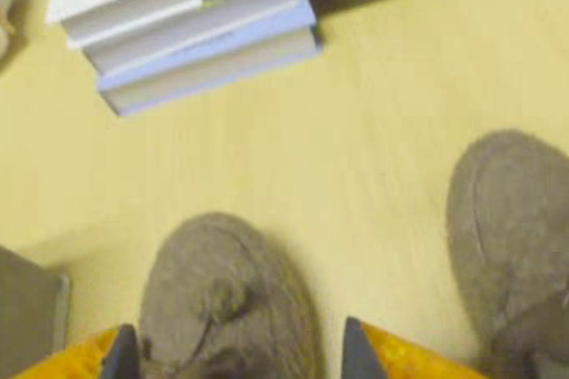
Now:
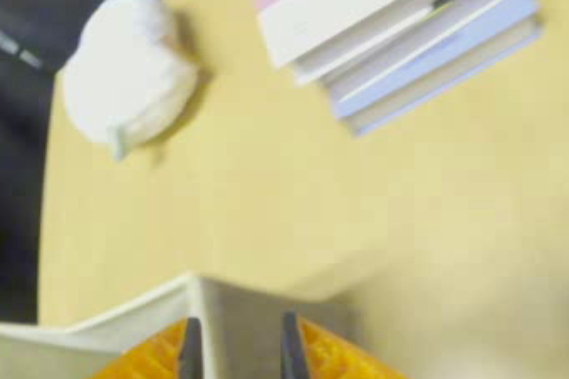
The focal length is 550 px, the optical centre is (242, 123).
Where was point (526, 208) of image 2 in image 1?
[246, 209]
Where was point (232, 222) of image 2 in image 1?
out of view
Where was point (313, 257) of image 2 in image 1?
[48, 224]
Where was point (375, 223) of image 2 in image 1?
[103, 200]
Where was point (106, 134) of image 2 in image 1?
out of view
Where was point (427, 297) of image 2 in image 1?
[127, 279]
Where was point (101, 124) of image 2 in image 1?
out of view
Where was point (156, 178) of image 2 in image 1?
out of view
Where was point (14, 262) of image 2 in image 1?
out of view
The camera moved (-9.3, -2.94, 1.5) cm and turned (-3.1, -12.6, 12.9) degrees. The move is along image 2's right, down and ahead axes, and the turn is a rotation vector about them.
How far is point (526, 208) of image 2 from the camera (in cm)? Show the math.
Same point in image 1: (246, 209)
Lens distortion: too large to triangulate
Depth by eye ≈ 31.3 cm
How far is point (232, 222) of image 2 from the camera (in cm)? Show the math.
Same point in image 1: out of view, so can't triangulate
Depth by eye ≈ 45.1 cm
